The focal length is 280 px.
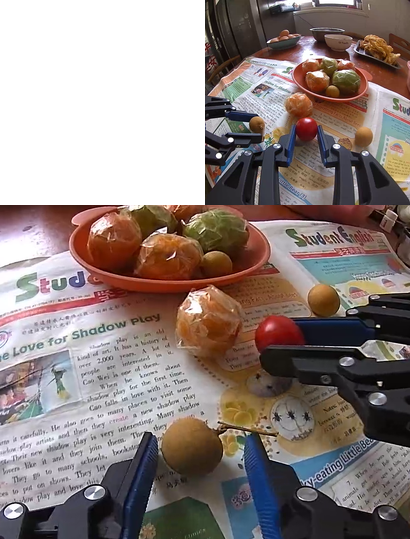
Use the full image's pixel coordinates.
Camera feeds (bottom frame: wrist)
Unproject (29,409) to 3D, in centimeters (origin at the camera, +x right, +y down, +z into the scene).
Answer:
(-9.2, 1.9, 12.4)

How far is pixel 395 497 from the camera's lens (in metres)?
0.126

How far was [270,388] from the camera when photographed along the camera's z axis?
0.515 ft

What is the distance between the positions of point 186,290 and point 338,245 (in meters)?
0.248

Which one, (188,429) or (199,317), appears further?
(199,317)

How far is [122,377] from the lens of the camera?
5.73 inches

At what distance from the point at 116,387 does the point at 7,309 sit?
0.348 ft

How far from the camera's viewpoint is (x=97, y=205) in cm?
27.4

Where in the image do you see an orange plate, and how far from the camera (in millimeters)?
[245,260], 211 millimeters

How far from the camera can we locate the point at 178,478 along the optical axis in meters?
0.121

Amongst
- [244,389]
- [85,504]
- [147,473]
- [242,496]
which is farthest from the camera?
[244,389]

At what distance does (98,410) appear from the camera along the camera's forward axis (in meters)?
0.132

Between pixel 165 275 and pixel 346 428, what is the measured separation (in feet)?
0.487

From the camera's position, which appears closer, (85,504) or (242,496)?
(85,504)

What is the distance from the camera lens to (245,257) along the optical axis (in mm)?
213

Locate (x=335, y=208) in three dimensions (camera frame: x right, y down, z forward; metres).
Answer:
(0.182, -0.226, 0.305)

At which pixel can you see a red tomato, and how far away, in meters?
(277,332), 0.147 meters

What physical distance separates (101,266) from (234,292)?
98mm

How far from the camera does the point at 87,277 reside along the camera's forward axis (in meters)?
0.187
